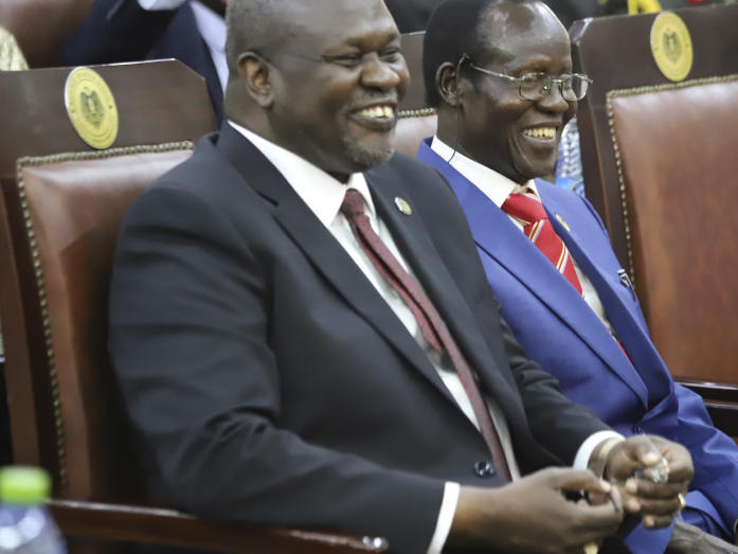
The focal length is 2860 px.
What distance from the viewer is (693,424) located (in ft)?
12.4

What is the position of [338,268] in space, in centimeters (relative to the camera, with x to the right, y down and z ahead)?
(-3, -1, 303)

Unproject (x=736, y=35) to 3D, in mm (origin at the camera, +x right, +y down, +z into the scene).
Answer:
(626, -411, 4866)

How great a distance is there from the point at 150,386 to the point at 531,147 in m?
1.15

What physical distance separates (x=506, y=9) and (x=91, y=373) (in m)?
0.99

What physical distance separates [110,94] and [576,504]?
940 mm

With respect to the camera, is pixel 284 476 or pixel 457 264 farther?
pixel 457 264

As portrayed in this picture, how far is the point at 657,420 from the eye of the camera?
3760 millimetres

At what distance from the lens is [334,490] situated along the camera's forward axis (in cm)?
273

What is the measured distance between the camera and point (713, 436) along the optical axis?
3802 millimetres

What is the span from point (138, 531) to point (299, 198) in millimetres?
446

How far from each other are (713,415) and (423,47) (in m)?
0.69

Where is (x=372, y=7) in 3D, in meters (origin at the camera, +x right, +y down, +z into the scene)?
(0.00, -0.30, 3.17)

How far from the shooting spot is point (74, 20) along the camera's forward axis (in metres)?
6.94

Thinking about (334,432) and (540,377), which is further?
(540,377)

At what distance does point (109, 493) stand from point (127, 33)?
3.25 meters

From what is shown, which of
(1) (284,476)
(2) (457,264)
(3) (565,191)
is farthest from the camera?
(3) (565,191)

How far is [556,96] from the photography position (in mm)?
3826

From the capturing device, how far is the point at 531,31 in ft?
12.6

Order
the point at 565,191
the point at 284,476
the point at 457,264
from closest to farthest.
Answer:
1. the point at 284,476
2. the point at 457,264
3. the point at 565,191

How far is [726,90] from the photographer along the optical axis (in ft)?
15.8

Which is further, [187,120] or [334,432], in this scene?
[187,120]

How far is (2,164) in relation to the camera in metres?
3.15
